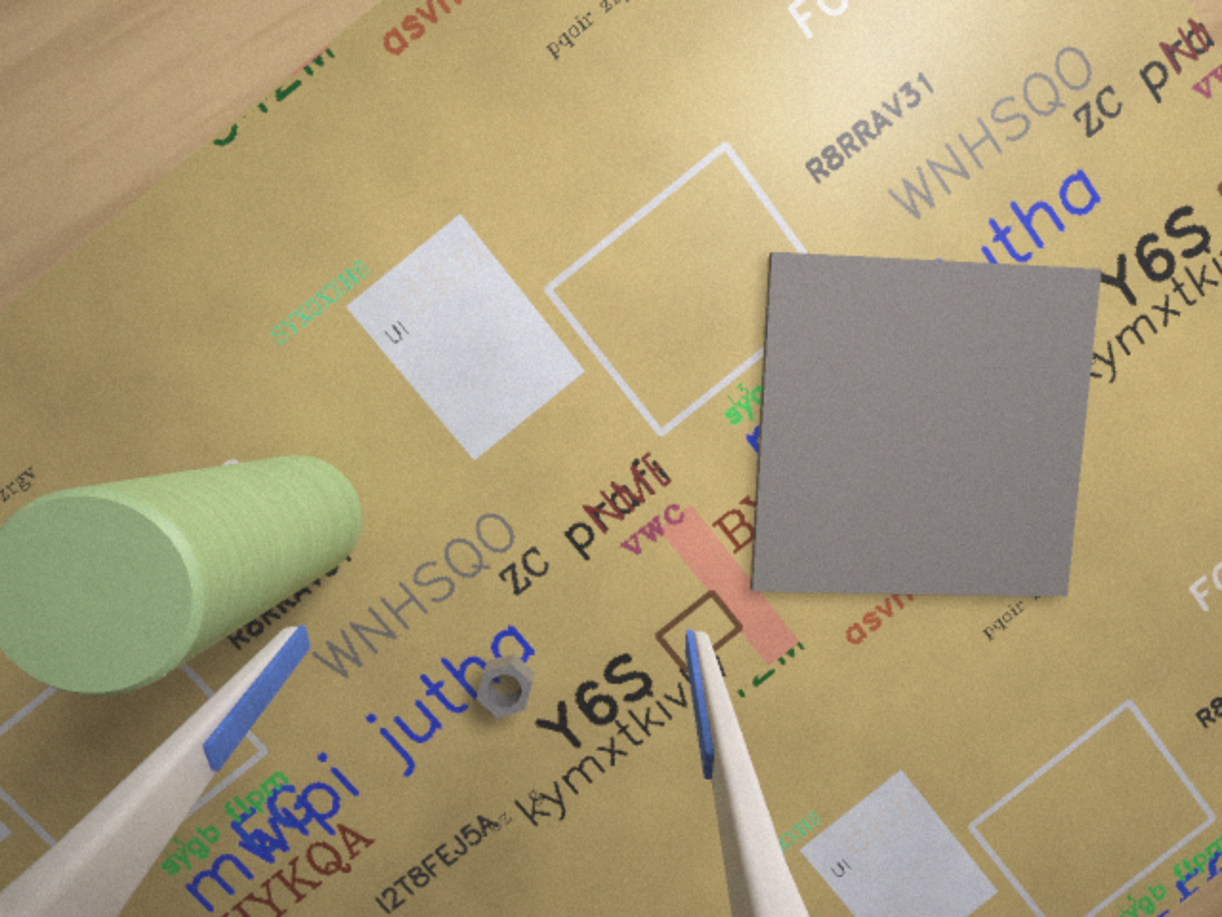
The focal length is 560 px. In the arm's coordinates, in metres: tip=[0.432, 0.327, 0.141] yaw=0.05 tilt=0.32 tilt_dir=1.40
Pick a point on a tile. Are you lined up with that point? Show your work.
Tile: pixel (921, 425)
Going straight down, the gripper lands at: (520, 573)
Offset right in the image ≈ 0.106 m
Offset up in the image ≈ 0.040 m
Image right, in the arm's axes = (cos(yaw), sin(yaw)) = (cos(0.05), sin(0.05)) = (0.999, 0.050)
Image up, in the arm's axes = (-sin(yaw), cos(yaw)) = (-0.050, 0.999)
Move = offset right * image right + offset up * image up = 0.106 * (0.999, 0.050) + 0.040 * (-0.050, 0.999) = (0.104, 0.045) m
New position = tip + move = (0.432, 0.327) + (0.104, 0.045) = (0.536, 0.372) m
Length of the move = sqrt(0.104^2 + 0.045^2) = 0.113 m
Lined up (within 0.02 m)? 0.113 >= 0.02, so no
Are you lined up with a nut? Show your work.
Nut: pixel (503, 700)
Going straight down, the gripper lands at: (520, 573)
Offset right in the image ≈ -0.005 m
Offset up in the image ≈ -0.034 m
Image right, in the arm's axes = (cos(yaw), sin(yaw)) = (cos(0.05), sin(0.05)) = (0.999, 0.050)
Image up, in the arm's axes = (-sin(yaw), cos(yaw)) = (-0.050, 0.999)
Move = offset right * image right + offset up * image up = -0.005 * (0.999, 0.050) + (-0.034) * (-0.050, 0.999) = (-0.003, -0.034) m
New position = tip + move = (0.432, 0.327) + (-0.003, -0.034) = (0.429, 0.293) m
Length of the move = sqrt((-0.003)^2 + (-0.034)^2) = 0.034 m
Lined up (within 0.02 m)? 0.034 >= 0.02, so no
